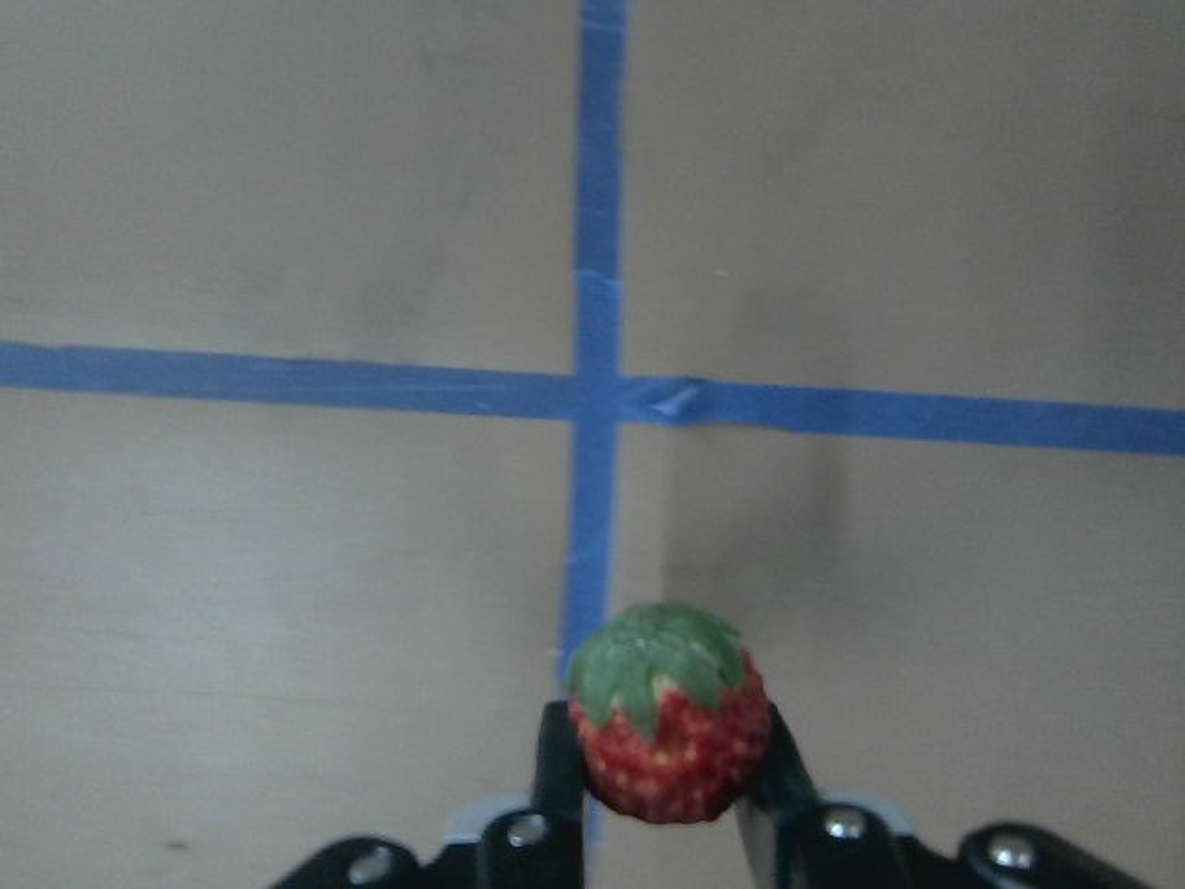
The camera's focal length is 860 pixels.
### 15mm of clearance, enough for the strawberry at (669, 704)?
no

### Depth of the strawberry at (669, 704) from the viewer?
135mm

